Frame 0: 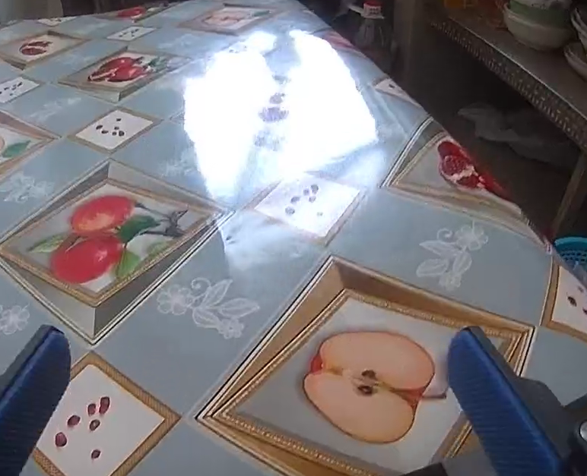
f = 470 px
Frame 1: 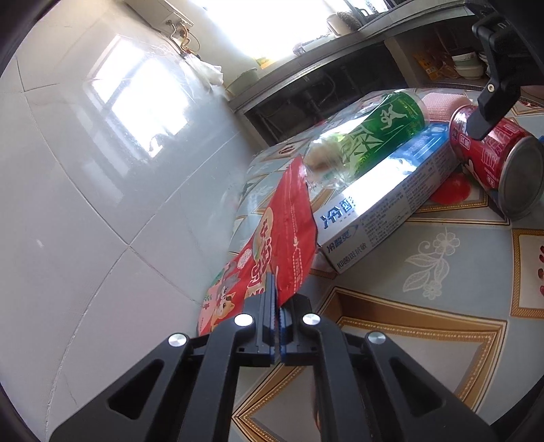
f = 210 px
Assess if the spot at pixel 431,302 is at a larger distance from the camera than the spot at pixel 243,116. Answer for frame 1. nope
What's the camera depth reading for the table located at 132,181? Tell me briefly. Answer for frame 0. Depth: 350mm.
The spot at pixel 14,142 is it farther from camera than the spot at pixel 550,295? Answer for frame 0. yep
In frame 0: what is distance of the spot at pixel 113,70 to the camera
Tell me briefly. Looks like 507mm.
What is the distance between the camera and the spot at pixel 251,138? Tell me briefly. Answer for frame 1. Approximately 1060mm.
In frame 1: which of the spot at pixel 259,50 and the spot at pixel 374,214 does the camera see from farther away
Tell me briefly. The spot at pixel 259,50 lies farther out.
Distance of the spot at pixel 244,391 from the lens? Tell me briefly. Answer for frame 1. The camera is 122mm from the spot at pixel 244,391.
